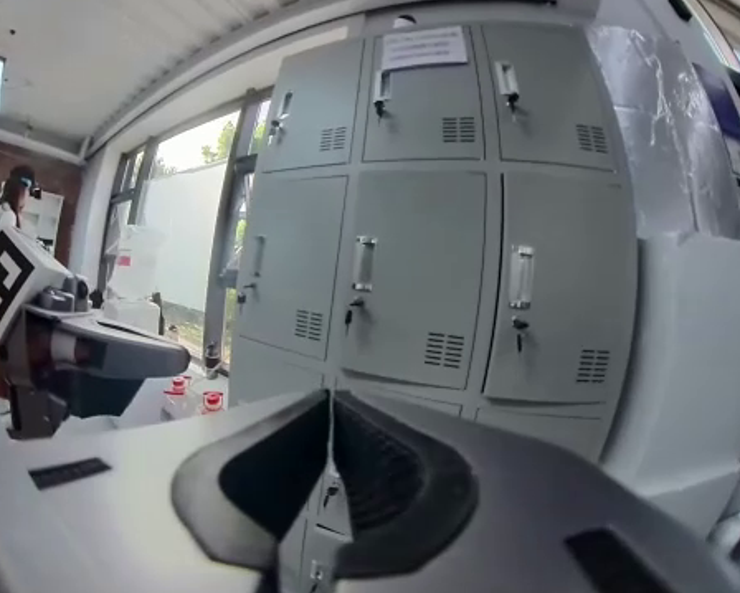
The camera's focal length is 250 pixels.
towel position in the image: Not visible.
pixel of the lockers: [431, 256]
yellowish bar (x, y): Not in frame.
